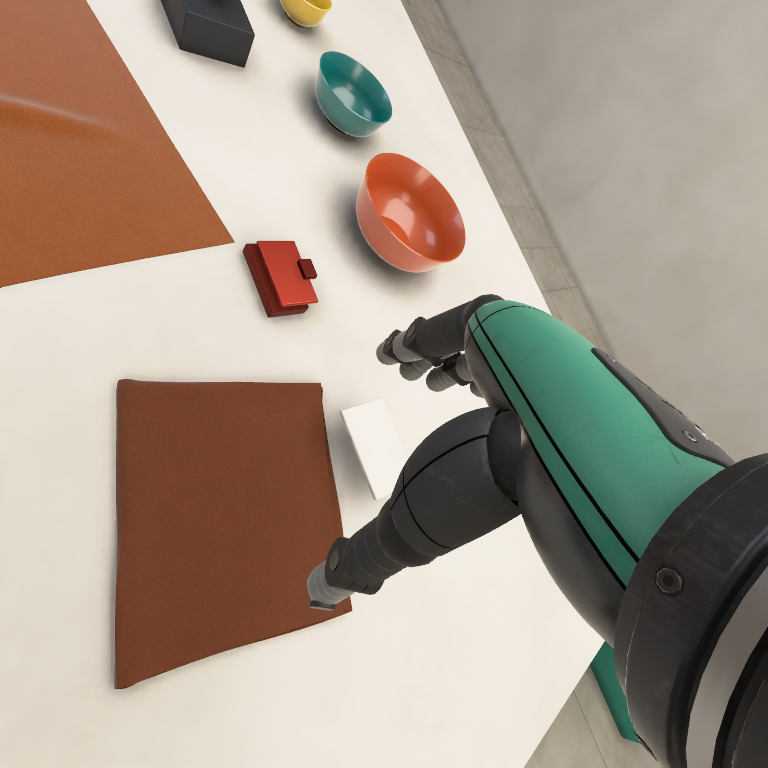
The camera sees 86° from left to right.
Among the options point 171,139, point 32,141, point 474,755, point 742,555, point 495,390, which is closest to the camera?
point 742,555

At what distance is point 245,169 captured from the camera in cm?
53.1

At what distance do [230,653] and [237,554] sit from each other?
7.8 centimetres

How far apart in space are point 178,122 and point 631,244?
8.749ft

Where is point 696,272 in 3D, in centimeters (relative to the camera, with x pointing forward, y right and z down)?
(225.2, 172.5, -61.5)

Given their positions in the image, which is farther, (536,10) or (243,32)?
(536,10)

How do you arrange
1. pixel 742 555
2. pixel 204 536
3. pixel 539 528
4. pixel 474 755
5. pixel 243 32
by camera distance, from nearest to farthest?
pixel 742 555 → pixel 539 528 → pixel 204 536 → pixel 474 755 → pixel 243 32

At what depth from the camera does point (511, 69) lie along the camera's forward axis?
9.003 ft

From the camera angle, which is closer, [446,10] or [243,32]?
[243,32]

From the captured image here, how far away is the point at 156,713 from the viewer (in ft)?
1.008

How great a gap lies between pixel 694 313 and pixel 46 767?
290.4 centimetres

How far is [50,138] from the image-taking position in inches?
15.93

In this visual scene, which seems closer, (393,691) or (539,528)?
(539,528)

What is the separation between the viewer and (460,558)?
514mm

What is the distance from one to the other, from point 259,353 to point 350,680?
1.122 feet

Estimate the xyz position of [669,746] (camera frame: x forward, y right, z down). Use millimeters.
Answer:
(56, 39, 50)

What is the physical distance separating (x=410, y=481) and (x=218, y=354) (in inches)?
14.55

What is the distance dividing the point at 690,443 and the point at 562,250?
3055 millimetres

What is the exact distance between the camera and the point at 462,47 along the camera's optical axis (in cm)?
296.4

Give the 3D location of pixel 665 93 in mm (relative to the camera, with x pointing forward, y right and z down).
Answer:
(2183, 1506, -1554)

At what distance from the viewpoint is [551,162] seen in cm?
268.6

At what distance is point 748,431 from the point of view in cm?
223.7

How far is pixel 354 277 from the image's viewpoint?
57.5cm
